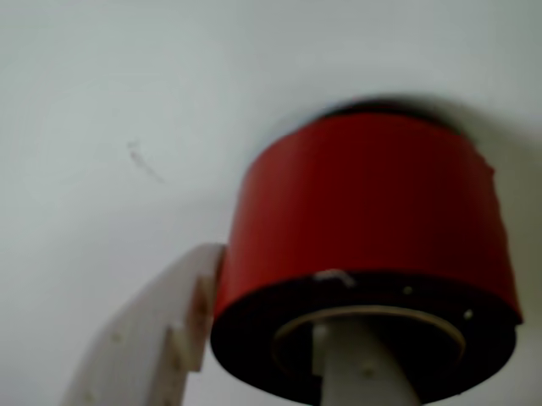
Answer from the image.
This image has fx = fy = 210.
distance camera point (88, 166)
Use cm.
In this image, the depth of point (88, 166) is roughly 13.2 cm.
